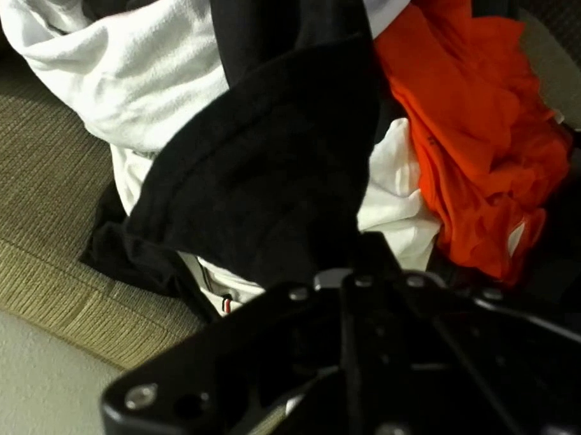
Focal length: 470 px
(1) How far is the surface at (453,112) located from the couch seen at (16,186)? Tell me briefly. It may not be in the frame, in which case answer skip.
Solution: Estimated: 0.482 metres.
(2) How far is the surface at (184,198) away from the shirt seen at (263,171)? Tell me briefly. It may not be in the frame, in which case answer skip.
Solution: About 0.029 metres, straight-line.
